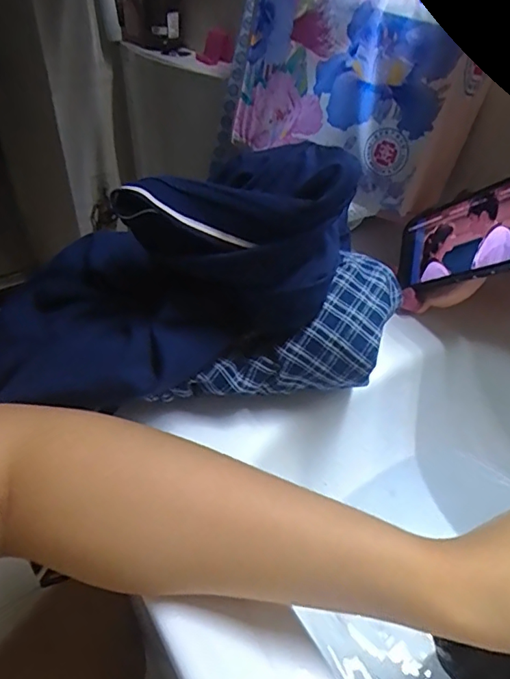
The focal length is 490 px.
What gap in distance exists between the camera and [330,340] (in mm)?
331

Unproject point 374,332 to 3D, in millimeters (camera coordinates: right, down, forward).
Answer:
(78, -5, 333)

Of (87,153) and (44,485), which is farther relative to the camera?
(87,153)

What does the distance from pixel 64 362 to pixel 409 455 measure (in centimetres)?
30.8

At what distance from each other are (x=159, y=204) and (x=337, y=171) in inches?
4.25

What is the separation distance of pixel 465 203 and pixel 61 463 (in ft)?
1.205

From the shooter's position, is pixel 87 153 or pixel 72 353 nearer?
pixel 72 353

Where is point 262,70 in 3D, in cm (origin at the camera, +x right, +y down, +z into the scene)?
(0.8, -27.4, 48.5)

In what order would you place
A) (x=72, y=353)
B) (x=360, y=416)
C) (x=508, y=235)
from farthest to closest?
(x=360, y=416) → (x=508, y=235) → (x=72, y=353)

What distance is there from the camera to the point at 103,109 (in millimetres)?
944

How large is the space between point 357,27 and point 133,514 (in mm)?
423

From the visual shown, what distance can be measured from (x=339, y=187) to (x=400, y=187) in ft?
0.678

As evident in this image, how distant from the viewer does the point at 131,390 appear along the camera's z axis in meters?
0.307

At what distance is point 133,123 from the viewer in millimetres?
958

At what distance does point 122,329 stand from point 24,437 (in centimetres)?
10.3

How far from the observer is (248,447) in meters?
0.361

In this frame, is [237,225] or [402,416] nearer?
[237,225]

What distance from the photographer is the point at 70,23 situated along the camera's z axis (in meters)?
0.791

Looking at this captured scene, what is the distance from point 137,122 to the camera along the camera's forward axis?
3.140 feet

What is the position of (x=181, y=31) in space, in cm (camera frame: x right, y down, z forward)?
(-12.1, -50.7, 77.1)

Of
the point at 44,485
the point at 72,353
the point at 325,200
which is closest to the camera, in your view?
the point at 44,485

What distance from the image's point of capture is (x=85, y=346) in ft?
1.034

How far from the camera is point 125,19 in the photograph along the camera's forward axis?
0.787 metres
